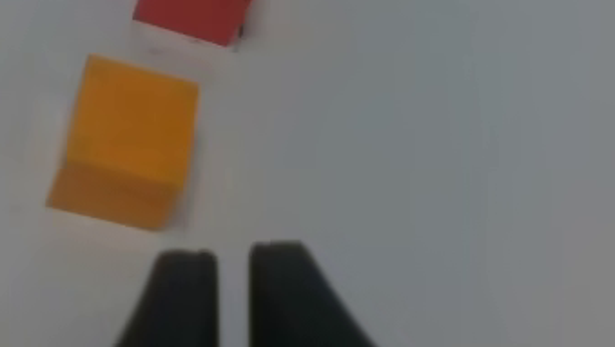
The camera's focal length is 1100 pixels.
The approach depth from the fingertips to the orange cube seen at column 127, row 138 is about two hundred twelve millimetres.
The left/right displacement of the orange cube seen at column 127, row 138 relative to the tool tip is fifteen millimetres to the left.
